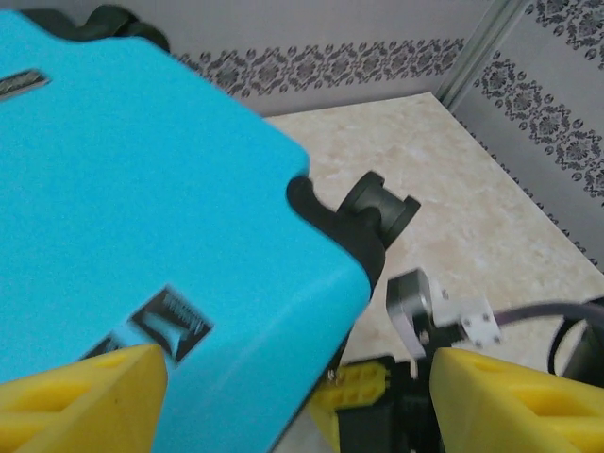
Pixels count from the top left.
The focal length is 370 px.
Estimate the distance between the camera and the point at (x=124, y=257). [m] 0.157 meters
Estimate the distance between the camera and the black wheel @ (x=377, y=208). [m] 0.234 meters
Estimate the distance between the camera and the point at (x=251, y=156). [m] 0.208 meters
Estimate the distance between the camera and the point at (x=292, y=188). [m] 0.203 meters
